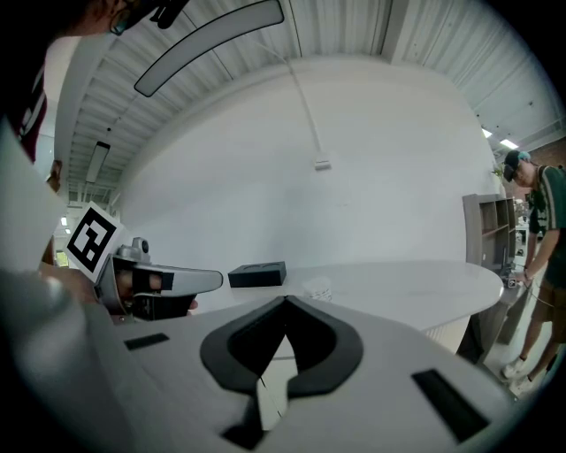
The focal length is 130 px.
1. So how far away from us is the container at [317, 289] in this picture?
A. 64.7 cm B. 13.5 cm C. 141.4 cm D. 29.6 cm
D.
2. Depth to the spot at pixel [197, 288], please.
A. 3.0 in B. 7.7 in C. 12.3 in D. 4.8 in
D.
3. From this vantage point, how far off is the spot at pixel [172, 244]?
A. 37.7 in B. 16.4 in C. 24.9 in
A.
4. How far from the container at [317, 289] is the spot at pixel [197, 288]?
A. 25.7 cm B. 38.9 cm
A.
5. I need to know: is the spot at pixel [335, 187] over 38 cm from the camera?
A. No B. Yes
B.
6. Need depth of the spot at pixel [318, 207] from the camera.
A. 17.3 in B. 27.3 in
B.
